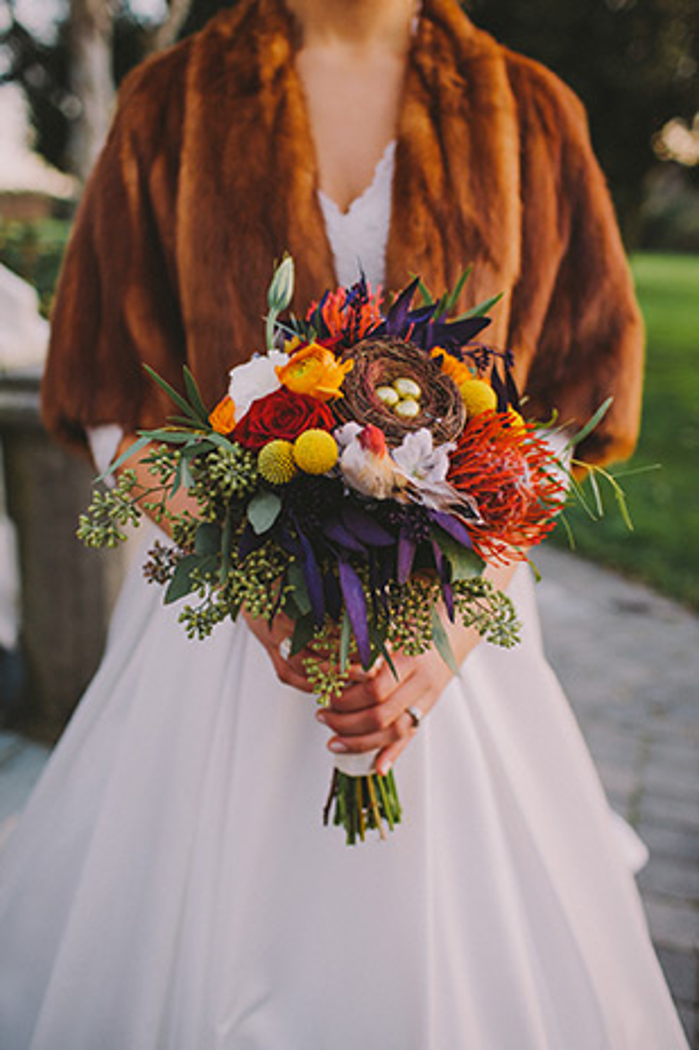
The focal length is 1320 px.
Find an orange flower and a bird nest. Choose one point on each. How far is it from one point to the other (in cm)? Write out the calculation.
Orange flower: pixel (507, 485), depth ≈ 97.3 cm
Bird nest: pixel (385, 374), depth ≈ 98.8 cm
Offset across the image ≈ 12.3 cm
Depth offset = 98.8 − 97.3 = 1.5 cm
Distance = √(offset across the image² + depth offset²) = √(12.3² + 1.5²) = 12.4 cm
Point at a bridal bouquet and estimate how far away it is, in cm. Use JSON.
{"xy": [347, 494], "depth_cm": 96.3}
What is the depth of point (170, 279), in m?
1.23
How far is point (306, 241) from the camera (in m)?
1.16
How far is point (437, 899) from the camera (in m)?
1.15
